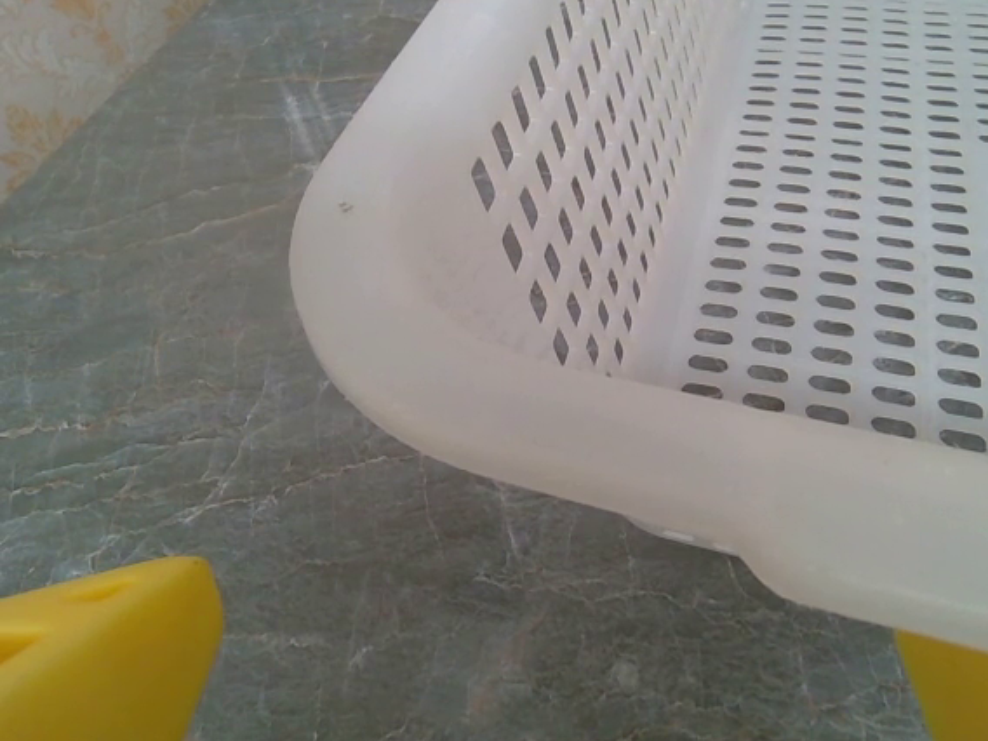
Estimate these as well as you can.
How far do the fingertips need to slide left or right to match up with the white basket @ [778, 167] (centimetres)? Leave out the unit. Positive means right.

7.5

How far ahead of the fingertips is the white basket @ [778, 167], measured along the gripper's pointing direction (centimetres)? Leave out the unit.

16.8

